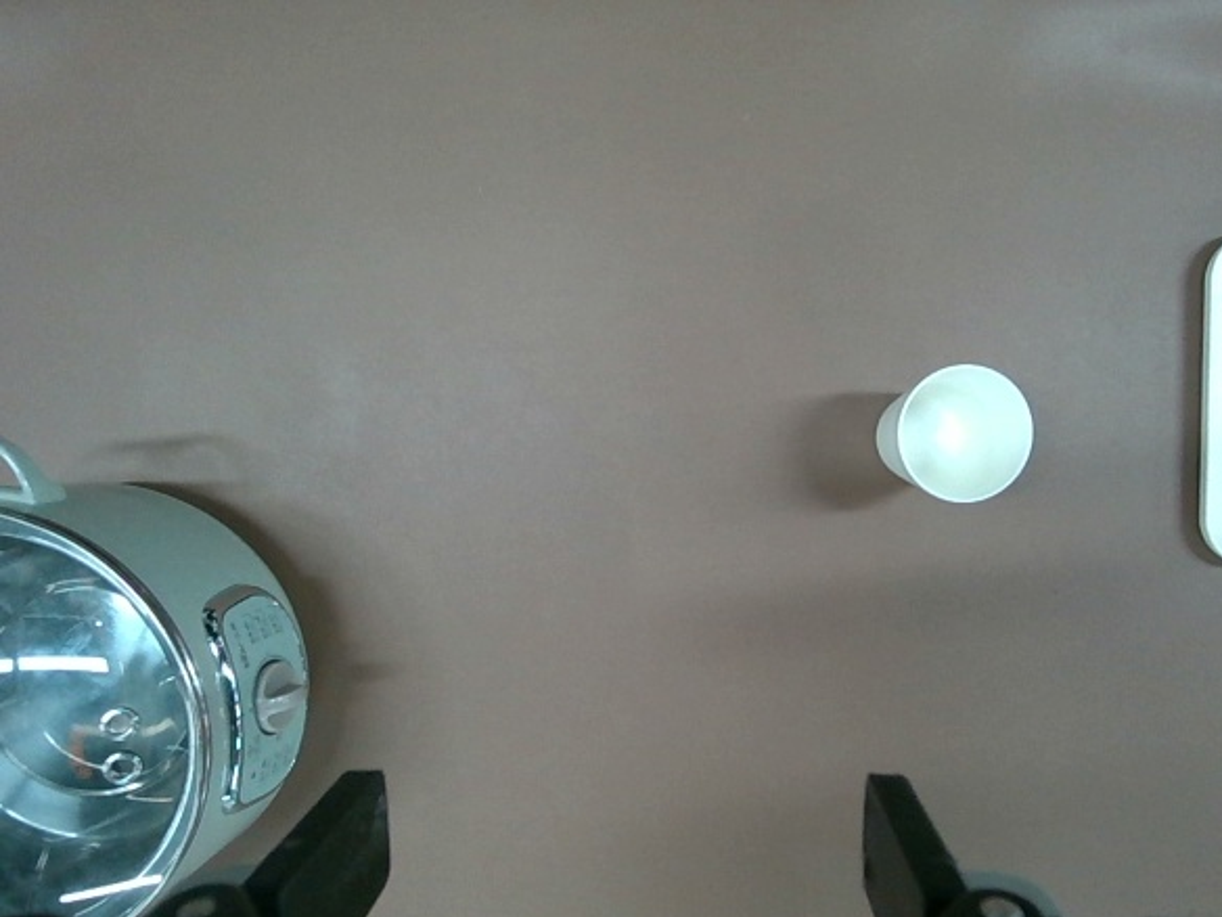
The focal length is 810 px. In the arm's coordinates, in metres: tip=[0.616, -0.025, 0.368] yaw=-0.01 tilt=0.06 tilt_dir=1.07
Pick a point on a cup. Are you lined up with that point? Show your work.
Cup: at (957, 432)
Spot straight below the gripper: (646, 586)
Error right in the picture ≈ 0.201 m
Error up in the picture ≈ 0.097 m
Picture right, in the arm's axes = (cos(yaw), sin(yaw)) = (cos(-0.01), sin(-0.01)) = (1.000, -0.010)
Picture up, in the arm's axes = (-sin(yaw), cos(yaw)) = (0.010, 1.000)
Move = error right × picture right + error up × picture up = 0.201 × (1.000, -0.010) + 0.097 × (0.010, 1.000) = (0.202, 0.095) m
Goal = tip + move = (0.616, -0.025) + (0.202, 0.095) = (0.818, 0.070) m
Distance to move = √(0.202² + 0.095²) = 0.223 m
Lined up (within 0.02 m)? 0.223 ≥ 0.02, so no
